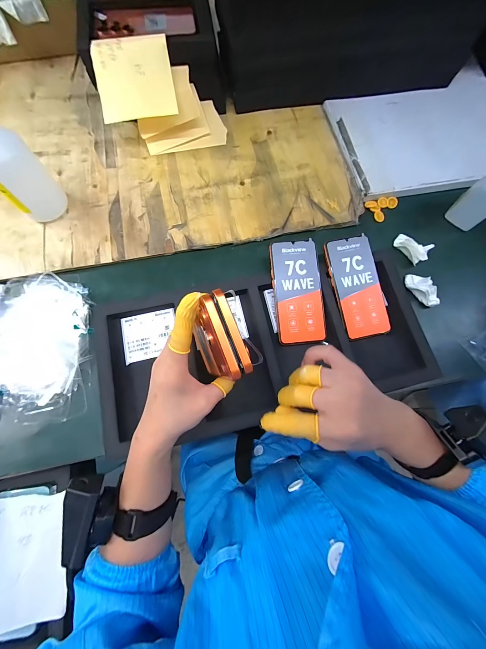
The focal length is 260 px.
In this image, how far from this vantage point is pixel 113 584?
0.24 meters

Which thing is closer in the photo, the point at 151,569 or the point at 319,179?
the point at 151,569

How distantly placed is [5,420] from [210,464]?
338 millimetres

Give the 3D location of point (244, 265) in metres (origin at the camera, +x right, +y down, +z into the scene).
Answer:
(0.002, -0.101, 0.440)

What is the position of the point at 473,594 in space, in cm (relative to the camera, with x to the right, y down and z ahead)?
(14.2, 16.6, 15.8)

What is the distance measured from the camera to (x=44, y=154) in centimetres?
49.6

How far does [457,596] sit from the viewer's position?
15.8 cm

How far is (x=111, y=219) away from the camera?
1.492 feet

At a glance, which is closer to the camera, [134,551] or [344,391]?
[344,391]

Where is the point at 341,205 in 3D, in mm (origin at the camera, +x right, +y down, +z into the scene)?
(184, -220, 475)

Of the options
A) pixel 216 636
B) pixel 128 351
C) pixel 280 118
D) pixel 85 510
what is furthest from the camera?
pixel 280 118

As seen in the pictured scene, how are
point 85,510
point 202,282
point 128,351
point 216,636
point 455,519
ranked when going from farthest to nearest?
1. point 202,282
2. point 128,351
3. point 85,510
4. point 455,519
5. point 216,636

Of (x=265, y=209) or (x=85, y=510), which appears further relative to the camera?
(x=265, y=209)

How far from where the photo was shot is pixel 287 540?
206 mm

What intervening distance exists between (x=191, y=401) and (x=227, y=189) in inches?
15.95

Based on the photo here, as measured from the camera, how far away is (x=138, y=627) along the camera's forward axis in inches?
8.69

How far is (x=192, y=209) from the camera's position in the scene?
0.47 meters

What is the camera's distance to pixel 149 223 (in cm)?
45.7

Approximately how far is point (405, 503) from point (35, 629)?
507mm

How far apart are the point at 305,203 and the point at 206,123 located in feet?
0.81

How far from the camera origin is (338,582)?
0.506 ft

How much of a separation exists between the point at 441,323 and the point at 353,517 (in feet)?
1.20

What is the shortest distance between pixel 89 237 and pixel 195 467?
500mm
